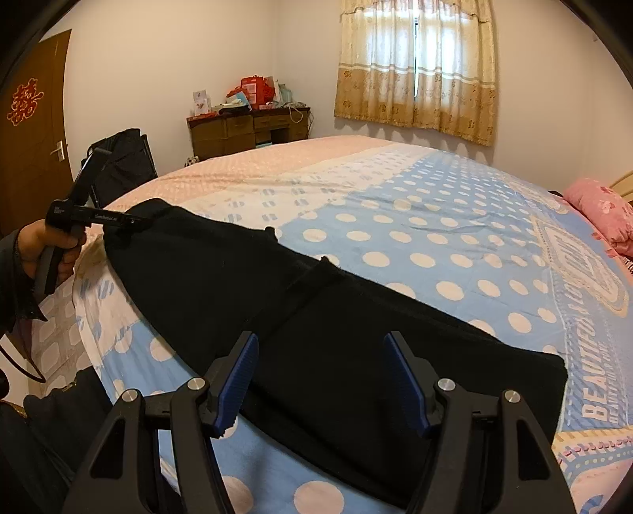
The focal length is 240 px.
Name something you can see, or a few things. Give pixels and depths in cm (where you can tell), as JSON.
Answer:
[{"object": "black bag", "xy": [123, 158]}, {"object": "pink pillow", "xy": [597, 209]}, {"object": "curtained window", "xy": [415, 67]}, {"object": "bed", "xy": [415, 221], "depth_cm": 36.1}, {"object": "door", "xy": [31, 130]}, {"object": "brown desk", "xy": [245, 130], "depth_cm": 173.2}]

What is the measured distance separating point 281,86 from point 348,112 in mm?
861

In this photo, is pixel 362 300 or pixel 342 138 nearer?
pixel 362 300

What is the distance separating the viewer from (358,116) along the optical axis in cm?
201.7

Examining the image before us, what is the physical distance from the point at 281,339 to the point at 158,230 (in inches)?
10.43

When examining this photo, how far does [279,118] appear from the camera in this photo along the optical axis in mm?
1989

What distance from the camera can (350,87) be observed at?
1.867 metres

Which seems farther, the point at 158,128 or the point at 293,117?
the point at 293,117

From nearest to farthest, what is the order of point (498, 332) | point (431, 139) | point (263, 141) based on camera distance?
point (498, 332), point (431, 139), point (263, 141)

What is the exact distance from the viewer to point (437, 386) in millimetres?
70

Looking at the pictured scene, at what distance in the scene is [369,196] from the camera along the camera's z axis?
0.432 m

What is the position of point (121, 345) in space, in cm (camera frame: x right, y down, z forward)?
(-19.9, 7.4, 17.6)

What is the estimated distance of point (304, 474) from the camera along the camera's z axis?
11.4 cm

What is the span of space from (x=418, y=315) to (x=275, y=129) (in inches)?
93.63

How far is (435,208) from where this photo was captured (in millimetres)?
407

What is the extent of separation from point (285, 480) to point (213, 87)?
2.728 metres

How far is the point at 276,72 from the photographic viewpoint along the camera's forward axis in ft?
7.062

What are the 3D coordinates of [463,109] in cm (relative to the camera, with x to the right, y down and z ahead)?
(122.5, -138.4, 144.6)
